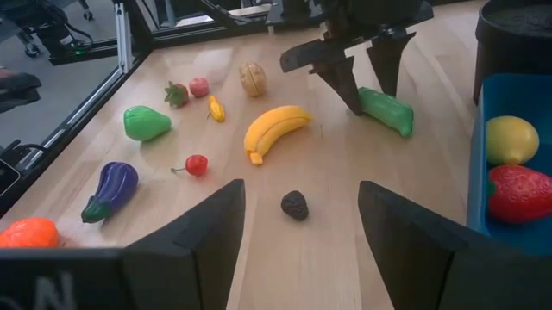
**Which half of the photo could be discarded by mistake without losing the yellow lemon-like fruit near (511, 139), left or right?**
Left

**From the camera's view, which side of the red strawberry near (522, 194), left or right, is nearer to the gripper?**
Left

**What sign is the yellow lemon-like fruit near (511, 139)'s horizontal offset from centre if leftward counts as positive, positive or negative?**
Negative

